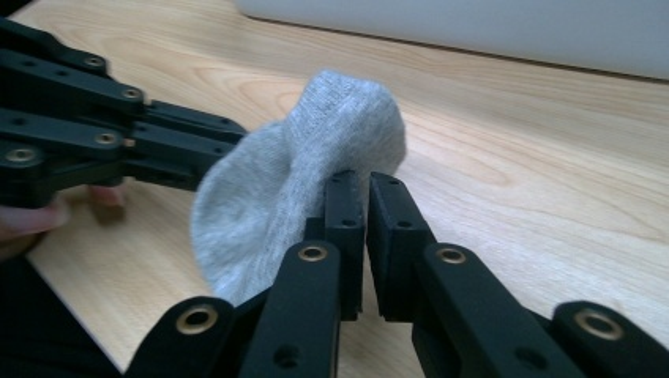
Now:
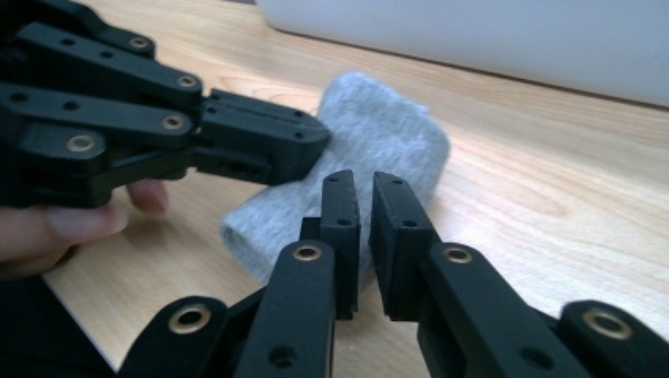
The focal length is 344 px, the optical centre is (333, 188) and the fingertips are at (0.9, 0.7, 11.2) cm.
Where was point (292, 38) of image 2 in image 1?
[264, 25]
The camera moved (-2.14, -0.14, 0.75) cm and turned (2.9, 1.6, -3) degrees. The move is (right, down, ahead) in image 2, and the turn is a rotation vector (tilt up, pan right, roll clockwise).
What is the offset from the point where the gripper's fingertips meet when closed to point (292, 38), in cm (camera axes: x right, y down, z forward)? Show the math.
Same point in image 1: (264, 25)
Lens distortion: small
Corrected for the turn = (264, 25) rotated by (-2.9, -1.6, 3) degrees = (264, 41)
Shift in x = 264 − 292 = -28 px
Pixels from centre = 264 − 333 = -69 px
Depth = (focal length × move right − pixels from centre × move ahead) ÷ shift = (344 × (-2.14) − (-69) × 0.75) ÷ (-28) = (-736.16 − (-51.75)) ÷ (-28) = -684.41 ÷ (-28) = 24.4 cm
Right of the camera = (x − centre x) × depth ÷ focal length = (292 − 333) × 24.4 ÷ 344 = -2.9 cm
Down from the camera = (y − centre y) × depth ÷ focal length = (38 − 188) × 24.4 ÷ 344 = -10.6 cm
From the fingertips = (right, down, depth) − fingertips = (-2.9, -10.6, 24.4) − (0.9, 0.7, 11.2) = (-3.8, -11.3, 13.2) cm
Is that point where the fingertips would close? no
